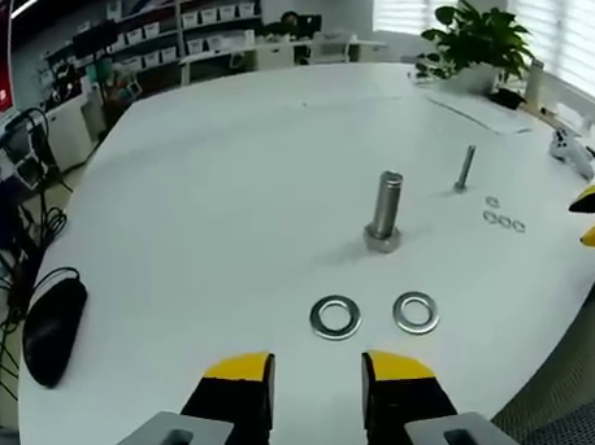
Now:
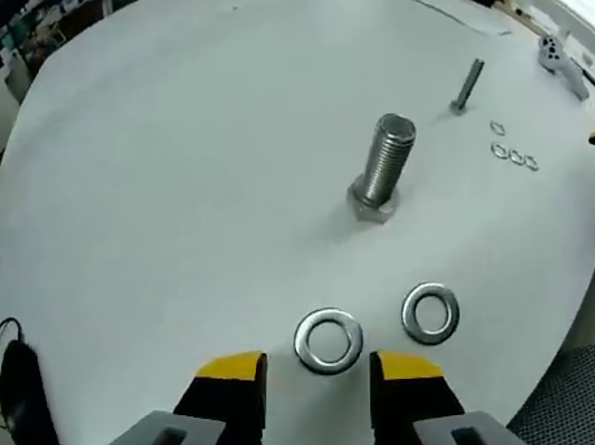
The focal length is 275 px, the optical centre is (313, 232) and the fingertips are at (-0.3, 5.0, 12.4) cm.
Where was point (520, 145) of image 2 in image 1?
[511, 214]
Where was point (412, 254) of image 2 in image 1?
[406, 274]
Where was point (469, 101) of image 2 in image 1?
[468, 182]
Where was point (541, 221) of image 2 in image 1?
[523, 266]
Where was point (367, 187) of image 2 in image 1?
[376, 224]
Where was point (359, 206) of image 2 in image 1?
[370, 240]
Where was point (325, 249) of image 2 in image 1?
[337, 266]
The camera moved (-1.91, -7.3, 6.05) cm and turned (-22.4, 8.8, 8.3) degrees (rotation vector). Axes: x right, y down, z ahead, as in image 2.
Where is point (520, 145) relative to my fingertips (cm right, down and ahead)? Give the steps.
Same point in image 1: (511, 214)
Lens distortion: too large to triangulate
Depth by eye ≈ 20.3 cm
Right of the camera ≈ 20.2 cm
Down from the camera ≈ -8.4 cm
Offset = (right, down, depth) − fingertips = (20.2, -8.4, 20.3) − (-0.3, 5.0, 12.4) = (20.5, -13.4, 7.9) cm
Would the fingertips close on that exact spot? no
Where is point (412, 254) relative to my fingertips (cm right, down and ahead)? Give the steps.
Same point in image 1: (406, 274)
Lens distortion: small
Without the rotation = (406, 274) rotated by (22.4, -8.8, -8.3) degrees = (359, 155)
Disparity in y = 155 − 254 = -99 px
Pixels from centre = 155 − 232 = -77 px
Depth = (focal length × move down − pixels from centre × move ahead) ÷ disparity = (275 × (-7.3) − (-77) × 6.05) ÷ (-99) = (-2007.5 − (-465.85)) ÷ (-99) = -1541.65 ÷ (-99) = 15.6 cm
Right of the camera ≈ 5.9 cm
Down from the camera ≈ 1.4 cm
Offset = (right, down, depth) − fingertips = (5.9, 1.4, 15.6) − (-0.3, 5.0, 12.4) = (6.2, -3.6, 3.2) cm
Would the fingertips close on that exact spot? no
